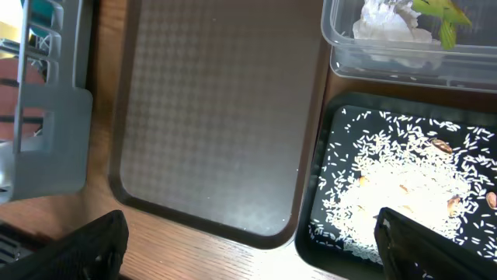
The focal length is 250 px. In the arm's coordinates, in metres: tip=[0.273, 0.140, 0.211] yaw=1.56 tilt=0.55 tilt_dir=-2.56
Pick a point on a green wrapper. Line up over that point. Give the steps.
Green wrapper: at (448, 33)
Going straight down, the gripper lands at: (305, 172)
Gap right in the picture ≈ 0.103 m
Gap up in the picture ≈ 0.106 m
Picture right, in the arm's axes = (cos(yaw), sin(yaw)) = (cos(1.56), sin(1.56)) = (0.011, 1.000)
Picture up, in the arm's axes = (-sin(yaw), cos(yaw)) = (-1.000, 0.011)
Move = gap right × picture right + gap up × picture up = 0.103 × (0.011, 1.000) + 0.106 × (-1.000, 0.011) = (-0.105, 0.104) m
Goal = tip + move = (0.273, 0.140) + (-0.105, 0.104) = (0.168, 0.244) m
Distance to move = √((-0.105)² + 0.104²) = 0.148 m
Already lined up (within 0.02 m)? 0.148 ≥ 0.02, so no
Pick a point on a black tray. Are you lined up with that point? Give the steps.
Black tray: at (314, 203)
Going straight down, the gripper lands at: (305, 172)
Gap right in the picture ≈ 0.010 m
Gap up in the picture ≈ -0.037 m
Picture right, in the arm's axes = (cos(yaw), sin(yaw)) = (cos(1.56), sin(1.56)) = (0.011, 1.000)
Picture up, in the arm's axes = (-sin(yaw), cos(yaw)) = (-1.000, 0.011)
Move = gap right × picture right + gap up × picture up = 0.010 × (0.011, 1.000) + (-0.037) × (-1.000, 0.011) = (0.037, 0.010) m
Goal = tip + move = (0.273, 0.140) + (0.037, 0.010) = (0.310, 0.150) m
Distance to move = √(0.037² + 0.010²) = 0.038 m
Lined up (within 0.02 m)? 0.038 ≥ 0.02, so no
